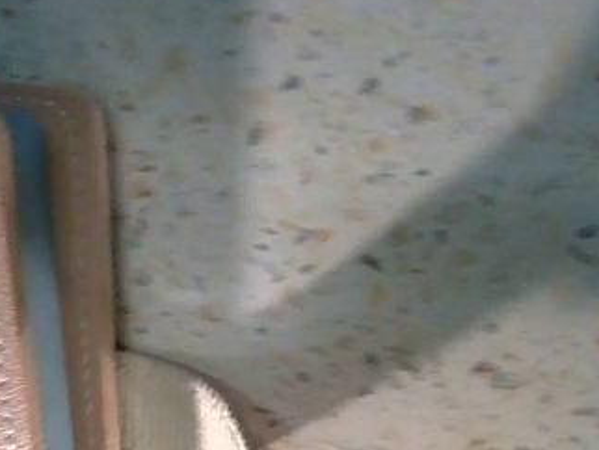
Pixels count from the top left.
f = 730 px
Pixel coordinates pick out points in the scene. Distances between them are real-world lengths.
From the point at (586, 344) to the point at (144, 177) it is 2.4 in.
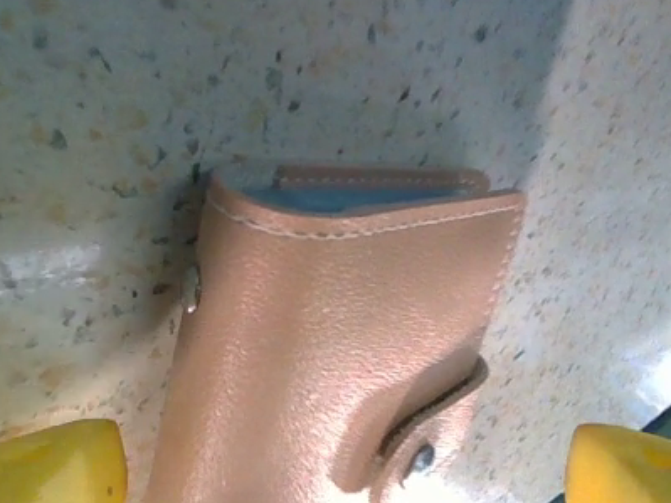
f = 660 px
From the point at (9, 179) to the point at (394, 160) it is 2.7 in.
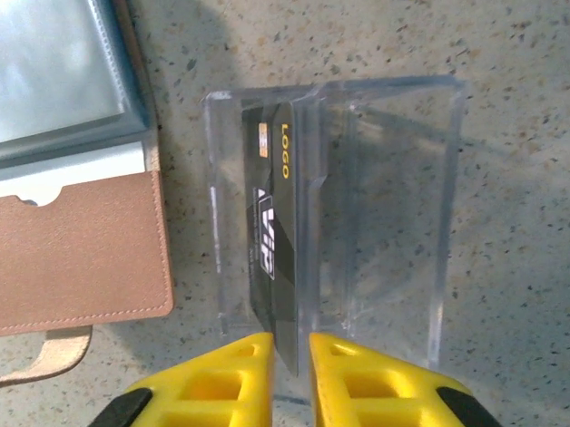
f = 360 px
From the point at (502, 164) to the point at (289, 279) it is 4.1 in.
